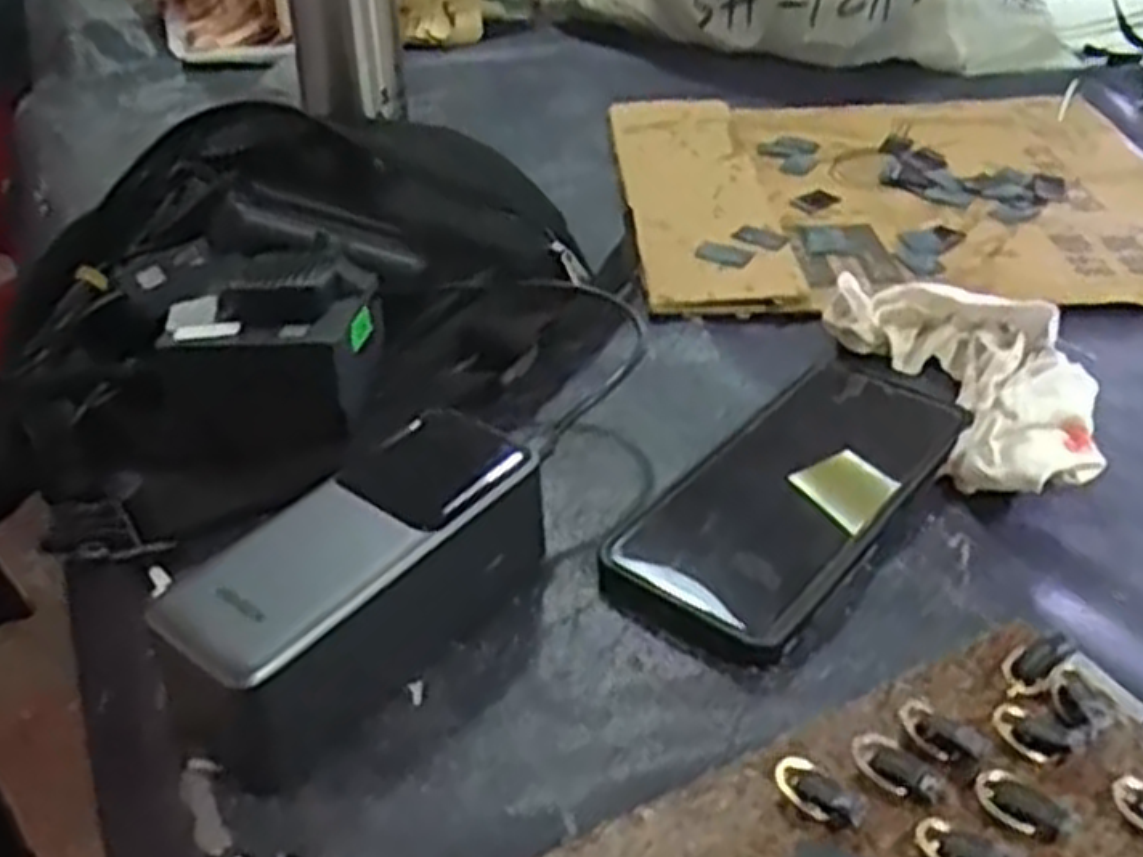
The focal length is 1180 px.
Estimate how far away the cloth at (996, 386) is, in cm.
50.1
